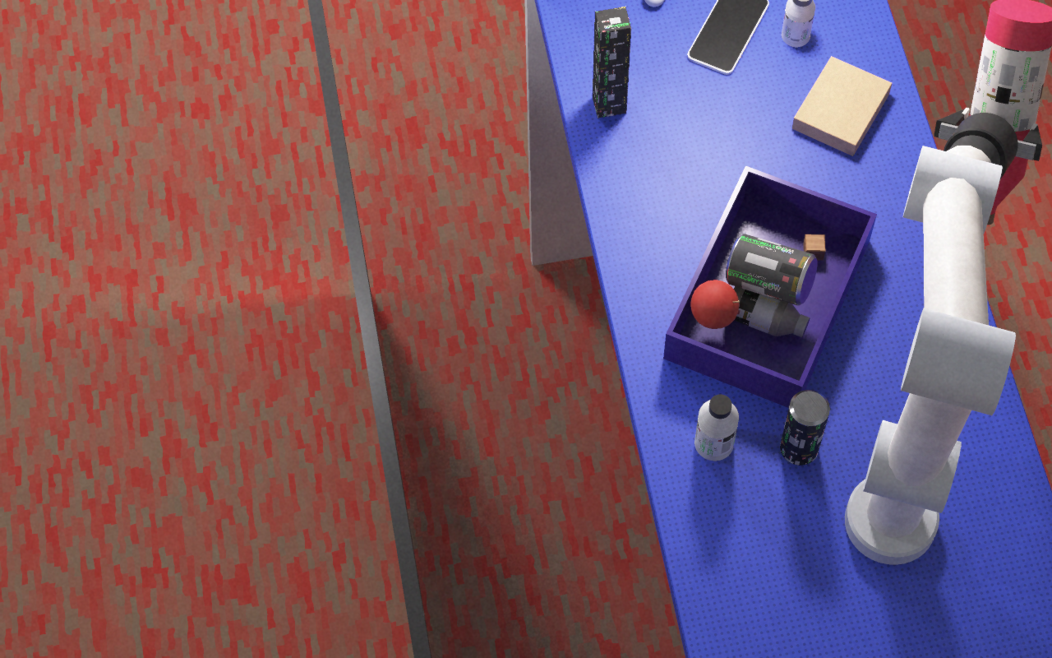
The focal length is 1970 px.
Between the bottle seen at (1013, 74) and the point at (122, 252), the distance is 1.9 m.
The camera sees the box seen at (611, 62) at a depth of 2.9 m.
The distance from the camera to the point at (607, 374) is 3.8 m.
